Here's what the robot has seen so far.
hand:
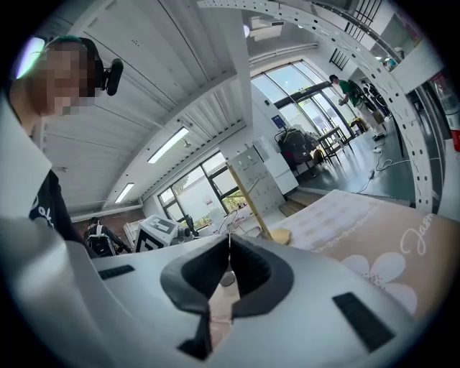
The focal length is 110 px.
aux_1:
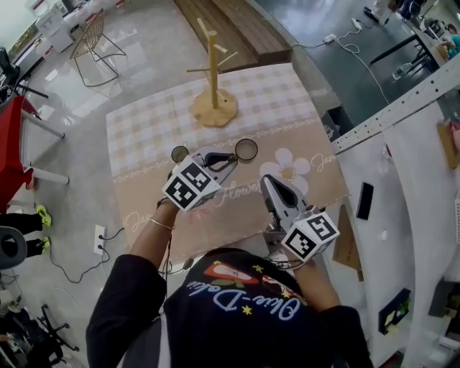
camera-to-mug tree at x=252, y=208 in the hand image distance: 1.3ft
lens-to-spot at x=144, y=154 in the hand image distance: 7.6ft
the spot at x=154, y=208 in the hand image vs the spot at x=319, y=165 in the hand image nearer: the spot at x=319, y=165 in the hand image
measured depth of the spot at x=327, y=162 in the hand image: 8.4ft
